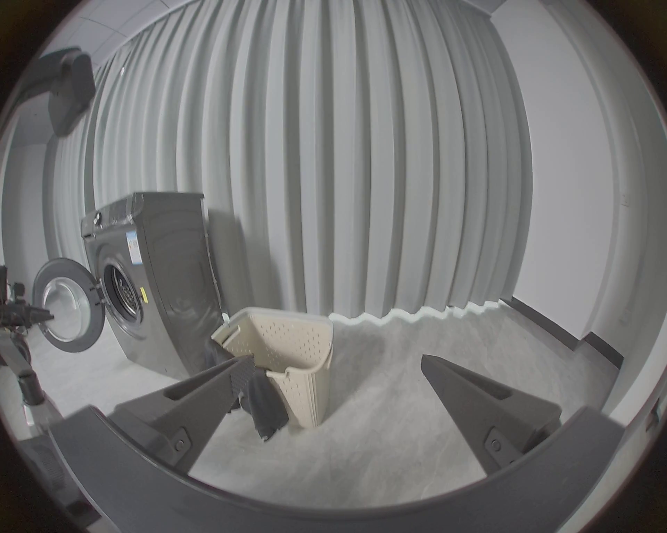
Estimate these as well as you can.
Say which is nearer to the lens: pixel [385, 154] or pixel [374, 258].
pixel [385, 154]

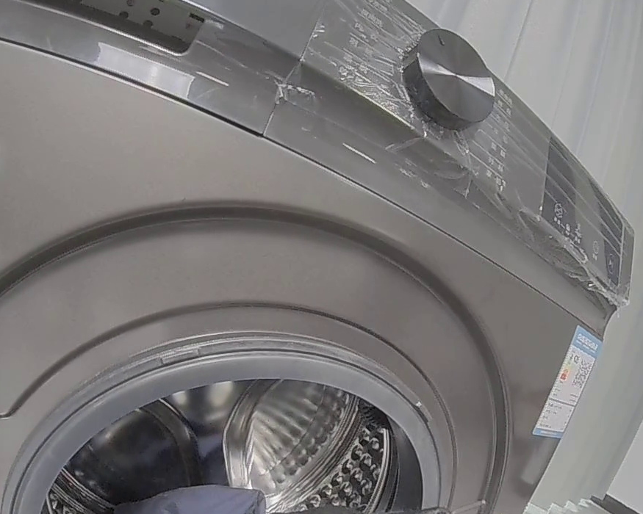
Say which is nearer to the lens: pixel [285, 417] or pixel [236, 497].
pixel [236, 497]

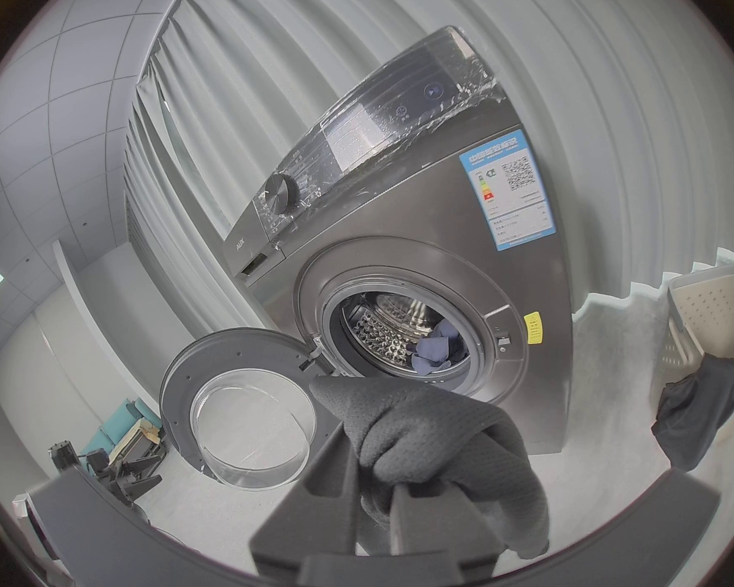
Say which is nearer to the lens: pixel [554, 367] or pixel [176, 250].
pixel [554, 367]

